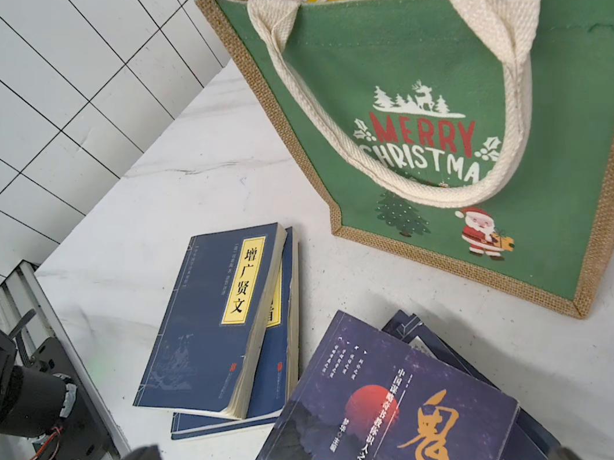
(1) What is the depth value of the point at (262, 248)?
Solution: Depth: 42.3 cm.
(2) I'd like the distance from the camera to the point at (153, 245).
Solution: 57.0 cm.
(3) Based on this photo, what's the distance between the point at (323, 165) and the point at (472, 117)?
Solution: Somewhere around 16.4 cm.
